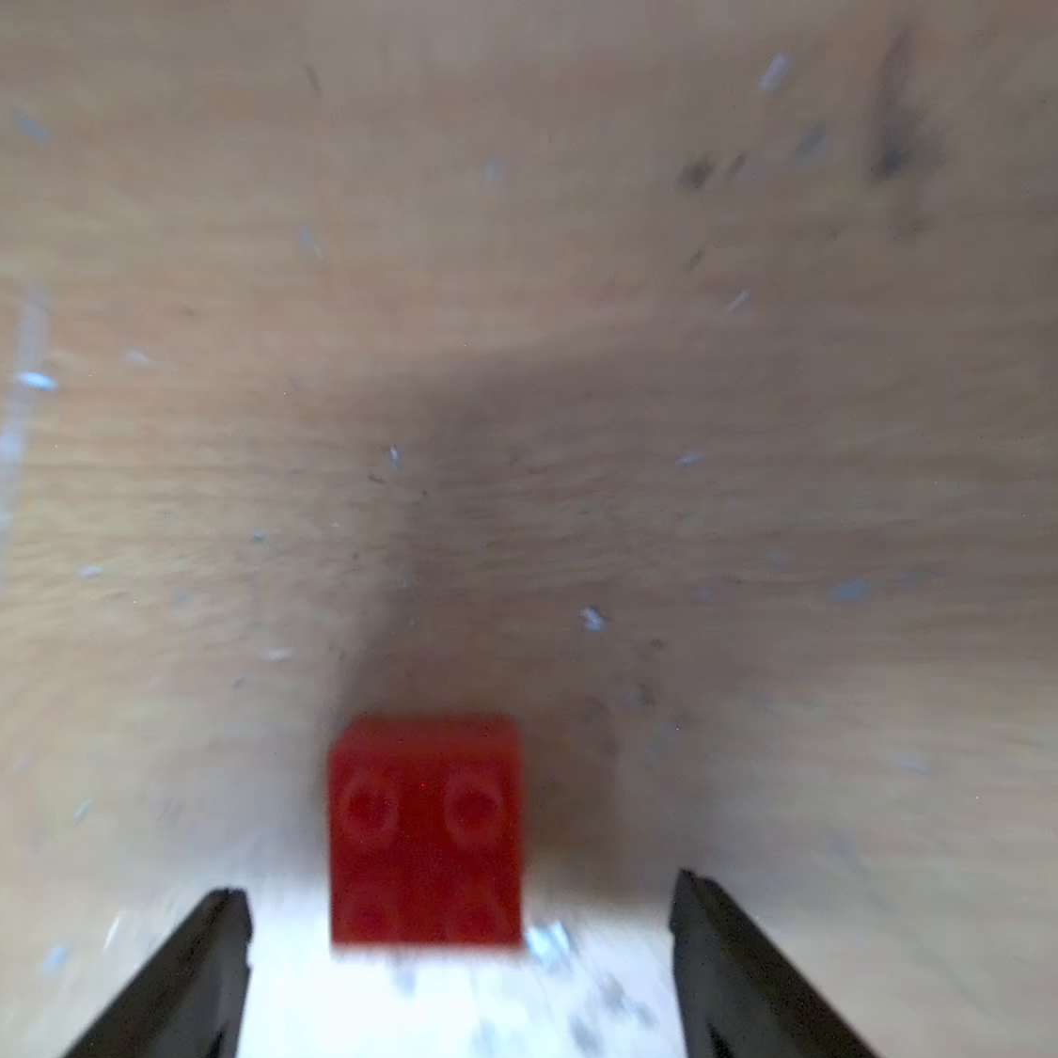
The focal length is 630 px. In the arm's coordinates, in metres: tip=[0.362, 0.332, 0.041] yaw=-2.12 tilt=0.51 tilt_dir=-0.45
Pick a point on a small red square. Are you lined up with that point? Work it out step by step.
Small red square: pixel (426, 829)
Spot straight below the gripper: (450, 908)
Offset right in the picture ~ -0.004 m
Offset up in the picture ~ 0.010 m
Picture right, in the arm's axes = (cos(yaw), sin(yaw)) = (cos(-2.12), sin(-2.12)) = (-0.522, -0.853)
Picture up, in the arm's axes = (-sin(yaw), cos(yaw)) = (0.853, -0.522)
Move = offset right * picture right + offset up * picture up = -0.004 * (-0.522, -0.853) + 0.010 * (0.853, -0.522) = (0.011, -0.002) m
Target = tip + move = (0.362, 0.332) + (0.011, -0.002) = (0.373, 0.330) m
Distance to move = sqrt(0.011**2 + (-0.002)**2) = 0.011 m
Lined up (within 0.02 m)? 0.011 < 0.02, so yes
